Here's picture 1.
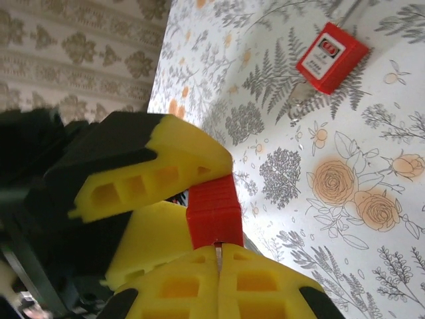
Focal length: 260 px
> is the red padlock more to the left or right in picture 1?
right
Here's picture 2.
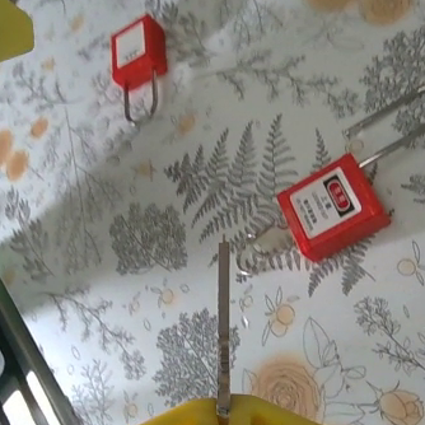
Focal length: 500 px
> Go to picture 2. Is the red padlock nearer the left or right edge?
left
